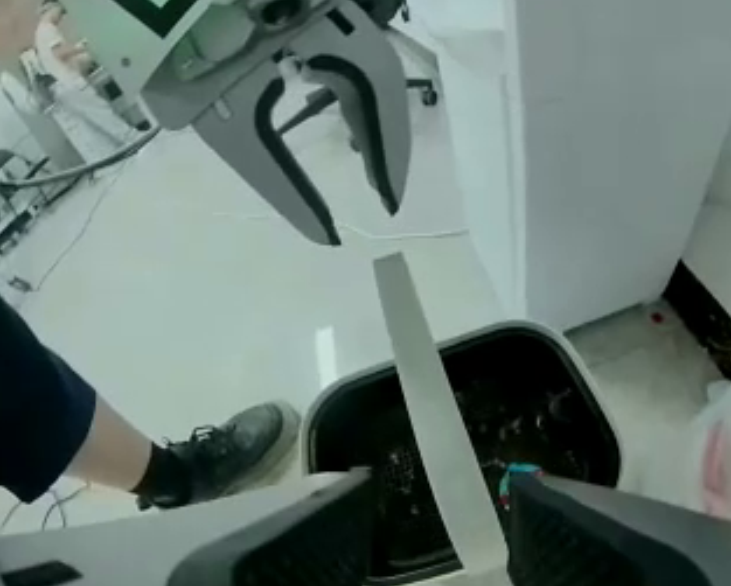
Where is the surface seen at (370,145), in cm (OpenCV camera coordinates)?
(0.1, -8.2, 19.1)

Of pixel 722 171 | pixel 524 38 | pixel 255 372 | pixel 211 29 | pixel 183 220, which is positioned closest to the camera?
pixel 211 29

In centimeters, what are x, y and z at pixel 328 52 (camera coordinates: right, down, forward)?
(-2.2, -11.6, 15.6)

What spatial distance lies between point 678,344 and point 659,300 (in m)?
0.094

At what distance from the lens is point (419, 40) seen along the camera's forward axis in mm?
1682

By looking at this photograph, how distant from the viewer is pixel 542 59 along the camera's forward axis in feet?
0.746

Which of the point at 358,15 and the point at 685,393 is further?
the point at 685,393

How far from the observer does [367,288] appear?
739 mm

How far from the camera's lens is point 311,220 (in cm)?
19.8

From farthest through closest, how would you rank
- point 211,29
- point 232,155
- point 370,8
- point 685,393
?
point 370,8, point 685,393, point 232,155, point 211,29

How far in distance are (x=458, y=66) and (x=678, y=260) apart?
17.71 inches

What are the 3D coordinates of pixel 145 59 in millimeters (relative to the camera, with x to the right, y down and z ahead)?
(-89, -89, 118)

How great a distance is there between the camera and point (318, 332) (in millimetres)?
711

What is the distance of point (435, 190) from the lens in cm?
87.1

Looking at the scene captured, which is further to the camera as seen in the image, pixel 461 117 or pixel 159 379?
pixel 159 379

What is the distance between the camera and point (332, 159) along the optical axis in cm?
115.4

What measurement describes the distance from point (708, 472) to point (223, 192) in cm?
147.9

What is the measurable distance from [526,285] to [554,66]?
262 millimetres

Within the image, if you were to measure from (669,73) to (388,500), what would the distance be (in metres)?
0.511

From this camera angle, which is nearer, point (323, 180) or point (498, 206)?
point (498, 206)

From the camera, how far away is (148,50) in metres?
0.115

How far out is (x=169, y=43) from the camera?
0.117 m

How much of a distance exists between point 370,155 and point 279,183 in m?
0.053
